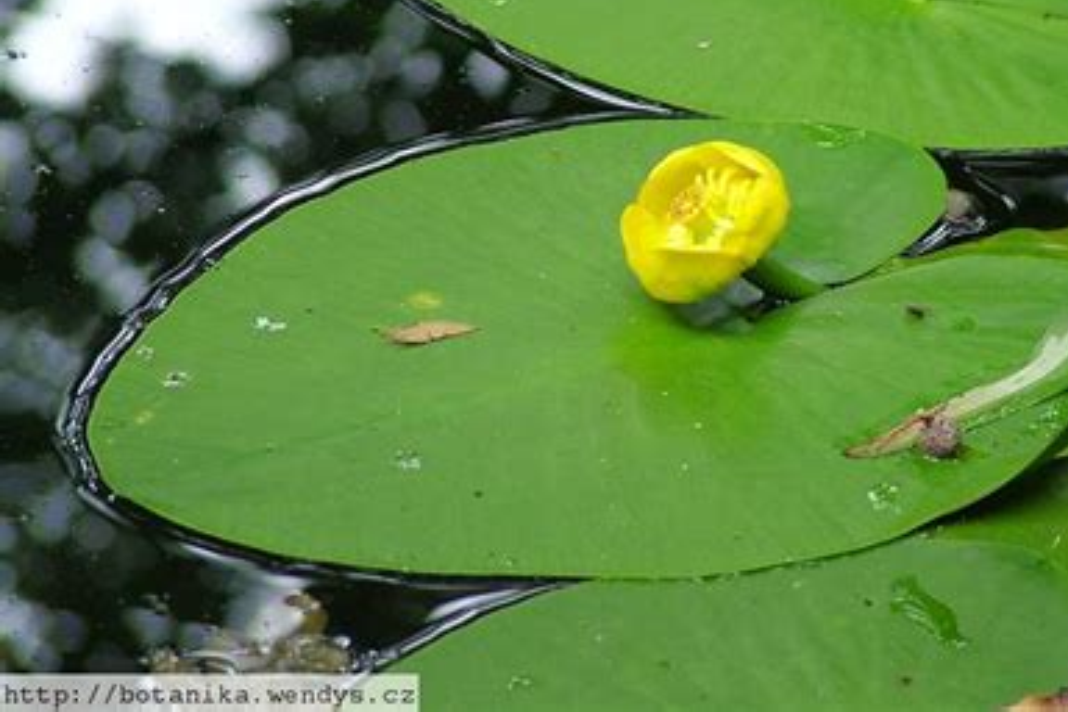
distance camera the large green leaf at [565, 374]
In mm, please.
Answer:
I'd say 934 mm.
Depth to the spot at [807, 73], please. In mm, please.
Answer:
1069 mm.
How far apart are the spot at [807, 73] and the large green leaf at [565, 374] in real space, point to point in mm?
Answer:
Close to 173 mm.
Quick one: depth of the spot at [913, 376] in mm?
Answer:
Roughly 942 mm from the viewpoint.
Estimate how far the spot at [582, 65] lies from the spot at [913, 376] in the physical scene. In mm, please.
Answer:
The distance is about 180 mm.
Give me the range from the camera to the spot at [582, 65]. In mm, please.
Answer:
Roughly 1072 mm from the viewpoint.
